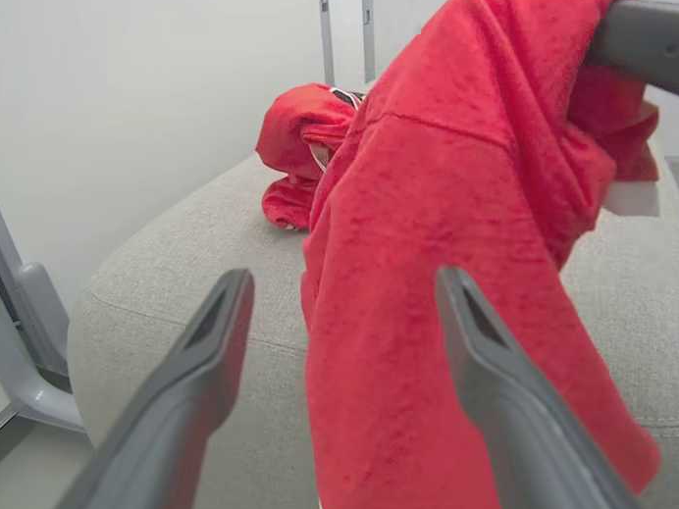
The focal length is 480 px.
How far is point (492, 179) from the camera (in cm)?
15.1
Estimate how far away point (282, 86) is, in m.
1.219
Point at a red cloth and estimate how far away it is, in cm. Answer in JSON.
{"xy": [307, 118], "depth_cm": 35.1}
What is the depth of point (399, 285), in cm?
16.7
